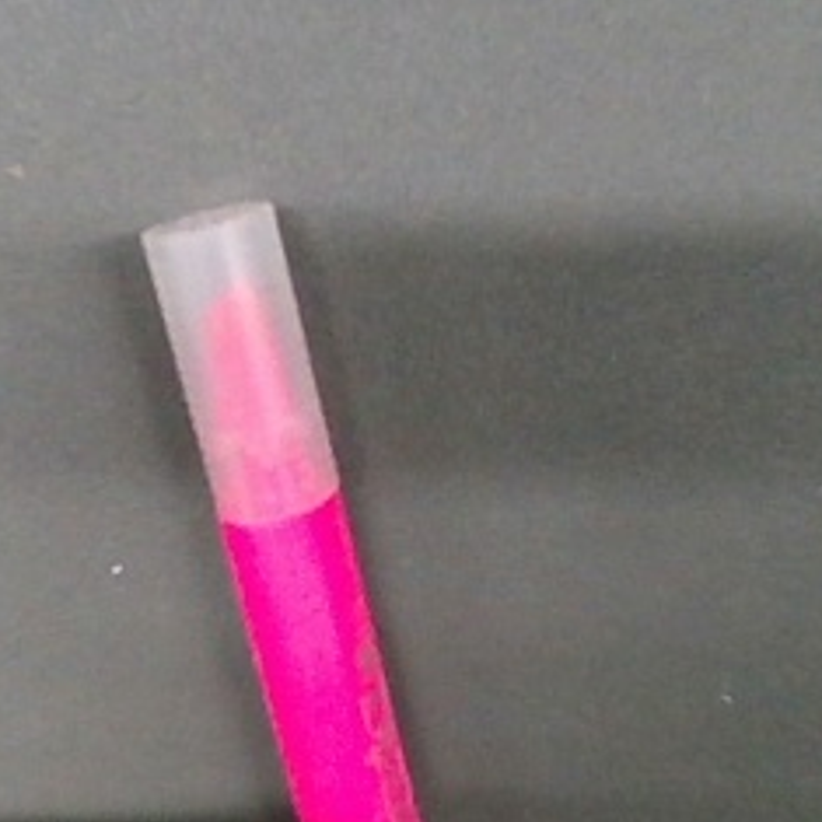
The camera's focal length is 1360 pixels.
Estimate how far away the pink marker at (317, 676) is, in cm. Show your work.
Physical span ≈ 1.5 cm
Edges: (264, 690), (382, 661)
Span in the image = √((382 − 264)² + (690 − 661)²) = 122 px
Distance = focal length × physical span ÷ span in the image = 1360 × 1.5 ÷ 122 = 16.7 cm
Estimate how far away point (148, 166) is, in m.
0.153
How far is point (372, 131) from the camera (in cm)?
15.3
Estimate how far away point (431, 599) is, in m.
0.172
